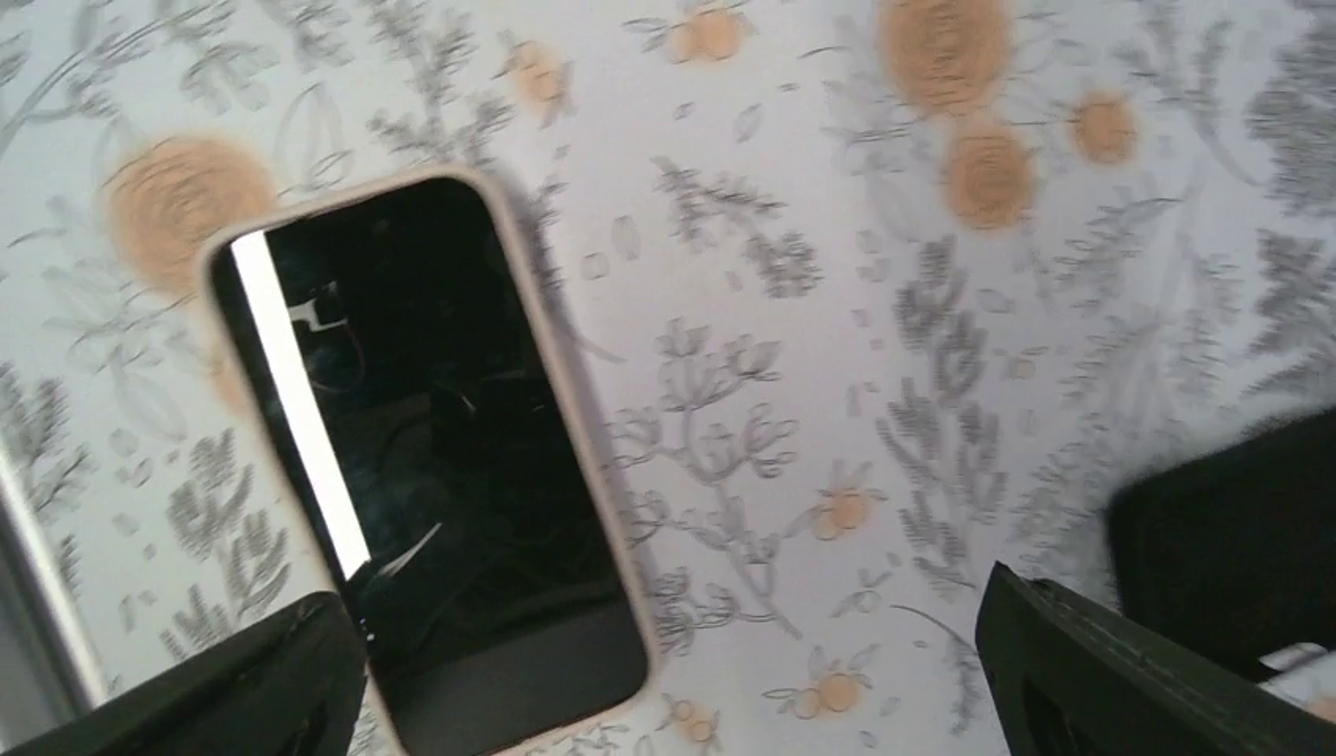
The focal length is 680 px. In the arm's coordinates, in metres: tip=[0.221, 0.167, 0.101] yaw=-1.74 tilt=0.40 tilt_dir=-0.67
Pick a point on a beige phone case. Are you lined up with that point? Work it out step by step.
Beige phone case: pixel (484, 185)
Going straight down, the gripper lands at: (621, 473)
Error right in the picture: about -0.034 m
Error up in the picture: about 0.077 m
Picture right, in the arm's axes = (cos(yaw), sin(yaw)) = (cos(-1.74), sin(-1.74)) = (-0.168, -0.986)
Picture up, in the arm's axes = (-sin(yaw), cos(yaw)) = (0.986, -0.168)
Move = error right * picture right + error up * picture up = -0.034 * (-0.168, -0.986) + 0.077 * (0.986, -0.168) = (0.082, 0.021) m
New position = tip + move = (0.221, 0.167) + (0.082, 0.021) = (0.303, 0.188) m
Distance to move = sqrt(0.082^2 + 0.021^2) = 0.085 m
Lined up (within 0.02 m)? 0.085 >= 0.02, so no
